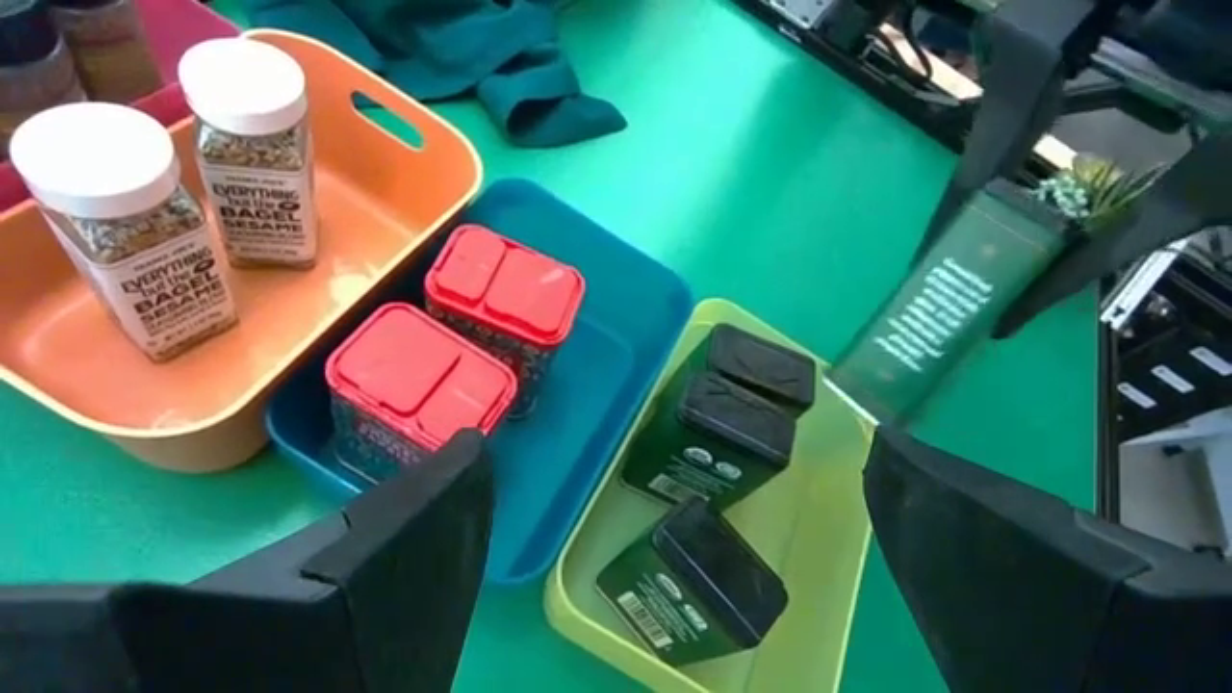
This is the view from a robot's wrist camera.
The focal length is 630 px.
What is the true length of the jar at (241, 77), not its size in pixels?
11.1 cm
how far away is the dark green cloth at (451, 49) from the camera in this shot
44.0 cm
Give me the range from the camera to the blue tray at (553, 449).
34.4 cm
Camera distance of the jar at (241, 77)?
25.4 cm
